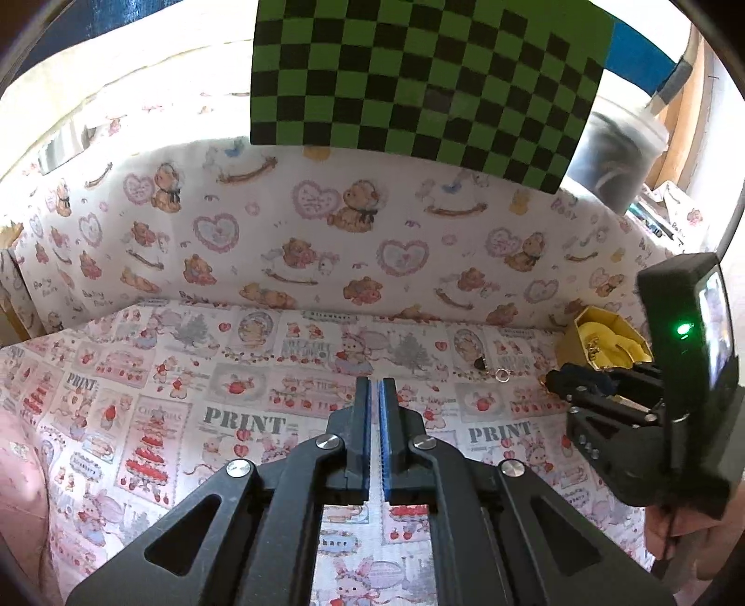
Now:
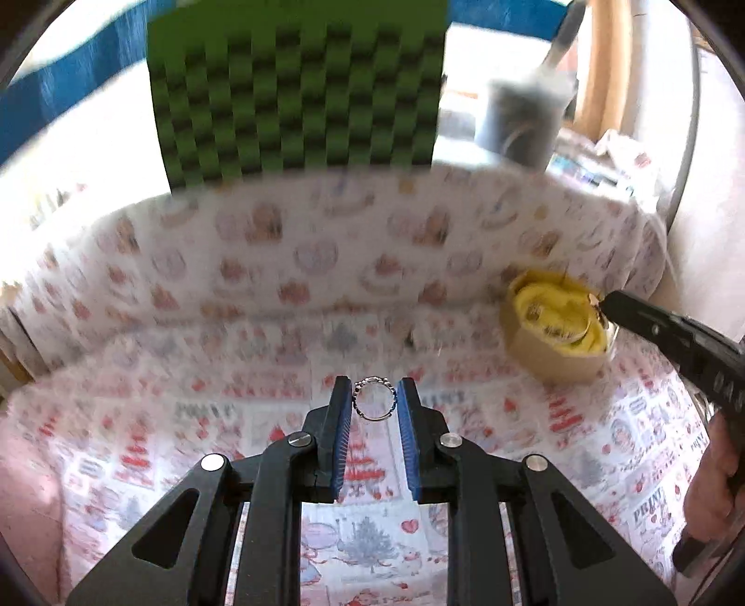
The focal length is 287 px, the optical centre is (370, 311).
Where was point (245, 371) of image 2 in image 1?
[297, 375]
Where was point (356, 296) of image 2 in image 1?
[428, 306]
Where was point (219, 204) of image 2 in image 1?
[305, 172]
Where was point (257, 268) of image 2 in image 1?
[330, 256]
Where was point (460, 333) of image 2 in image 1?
[524, 362]
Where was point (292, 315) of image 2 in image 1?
[354, 316]
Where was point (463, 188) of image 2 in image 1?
[565, 217]
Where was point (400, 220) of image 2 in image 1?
[501, 236]
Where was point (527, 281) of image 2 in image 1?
[587, 318]
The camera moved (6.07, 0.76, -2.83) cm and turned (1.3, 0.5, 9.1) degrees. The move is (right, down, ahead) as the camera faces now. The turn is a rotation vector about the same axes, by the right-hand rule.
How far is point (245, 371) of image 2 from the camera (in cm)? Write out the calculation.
Match in image 1: (297, 375)
Lens distortion: too large to triangulate
Depth by eye ~ 22.2 cm
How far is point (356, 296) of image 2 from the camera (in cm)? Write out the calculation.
Match in image 1: (428, 306)
Lens distortion: small
Without the rotation = (428, 306) rotated by (-1.3, -0.5, -9.1) degrees = (424, 304)
Shift in x = 424 - 356 = 68 px
Pixels from centre = 424 - 370 = 54 px
Depth = (focal length * move right - pixels from centre * move ahead) / shift = (287 * 6.07 - 54 * (-2.83)) / 68 = (1742.09 - (-152.82)) / 68 = 1894.91 / 68 = 27.9 cm
